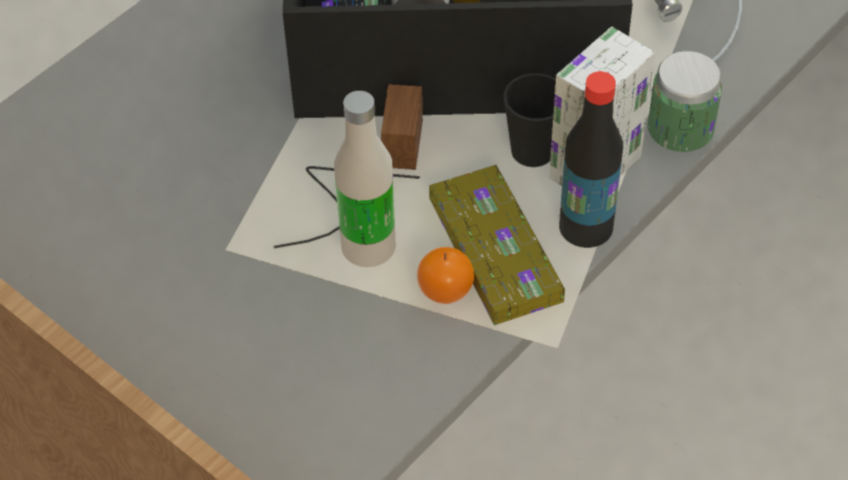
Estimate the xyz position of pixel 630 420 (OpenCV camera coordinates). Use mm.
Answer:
(346, 303, 2758)

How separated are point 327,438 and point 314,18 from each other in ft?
1.52

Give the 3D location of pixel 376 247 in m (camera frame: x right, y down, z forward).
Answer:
(-0.051, 0.008, 1.758)

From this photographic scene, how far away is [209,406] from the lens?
5.504 feet

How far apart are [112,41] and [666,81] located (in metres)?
0.68

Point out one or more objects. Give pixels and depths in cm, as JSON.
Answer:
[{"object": "bottle", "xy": [364, 187], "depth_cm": 167.5}, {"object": "jar", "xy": [685, 101], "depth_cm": 180.9}]

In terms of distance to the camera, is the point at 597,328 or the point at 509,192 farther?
the point at 597,328

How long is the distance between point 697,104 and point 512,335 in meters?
0.34

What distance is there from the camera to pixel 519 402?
2.78 meters

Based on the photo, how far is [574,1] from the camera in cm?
178.7

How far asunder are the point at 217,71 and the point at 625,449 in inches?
43.34

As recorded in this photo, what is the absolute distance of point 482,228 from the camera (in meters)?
1.78

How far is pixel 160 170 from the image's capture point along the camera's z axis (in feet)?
6.14

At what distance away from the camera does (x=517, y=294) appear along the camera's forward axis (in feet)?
5.66

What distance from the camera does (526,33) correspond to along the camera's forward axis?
181.4 centimetres

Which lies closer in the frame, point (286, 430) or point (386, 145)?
point (286, 430)

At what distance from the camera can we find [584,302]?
9.542 ft

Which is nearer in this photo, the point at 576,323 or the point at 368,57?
the point at 368,57
